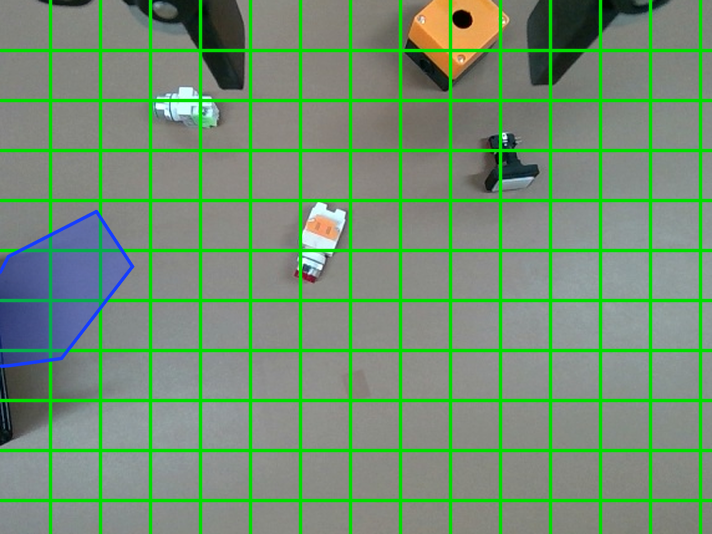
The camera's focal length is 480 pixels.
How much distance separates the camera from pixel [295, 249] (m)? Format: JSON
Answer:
{"answer_m": 0.519}
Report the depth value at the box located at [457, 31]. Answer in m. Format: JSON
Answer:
{"answer_m": 0.490}
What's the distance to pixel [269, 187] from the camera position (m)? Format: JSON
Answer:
{"answer_m": 0.524}
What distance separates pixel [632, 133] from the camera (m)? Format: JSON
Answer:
{"answer_m": 0.559}
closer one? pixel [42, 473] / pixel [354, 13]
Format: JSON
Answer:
{"answer": "pixel [42, 473]"}
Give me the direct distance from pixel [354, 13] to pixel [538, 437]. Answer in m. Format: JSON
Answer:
{"answer_m": 0.517}
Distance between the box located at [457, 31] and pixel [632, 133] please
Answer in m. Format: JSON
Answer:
{"answer_m": 0.246}
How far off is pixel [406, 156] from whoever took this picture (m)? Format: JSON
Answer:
{"answer_m": 0.538}
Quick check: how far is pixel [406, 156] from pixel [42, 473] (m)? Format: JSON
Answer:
{"answer_m": 0.497}
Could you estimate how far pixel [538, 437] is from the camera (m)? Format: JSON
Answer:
{"answer_m": 0.514}
